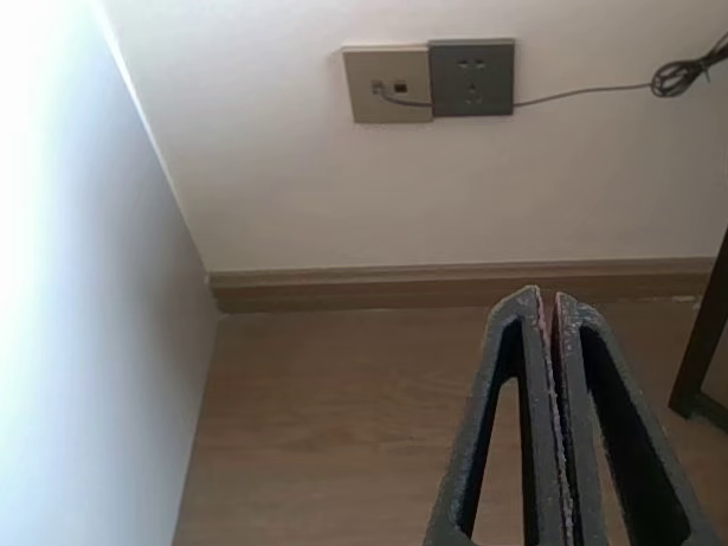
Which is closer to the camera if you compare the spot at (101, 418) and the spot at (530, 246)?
the spot at (101, 418)
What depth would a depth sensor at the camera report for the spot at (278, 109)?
887 mm
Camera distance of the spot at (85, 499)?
761 mm
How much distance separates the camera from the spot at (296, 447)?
1021 mm
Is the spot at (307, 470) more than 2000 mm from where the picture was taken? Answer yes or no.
no
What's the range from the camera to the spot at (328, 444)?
1015 mm
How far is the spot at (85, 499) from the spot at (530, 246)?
610 mm
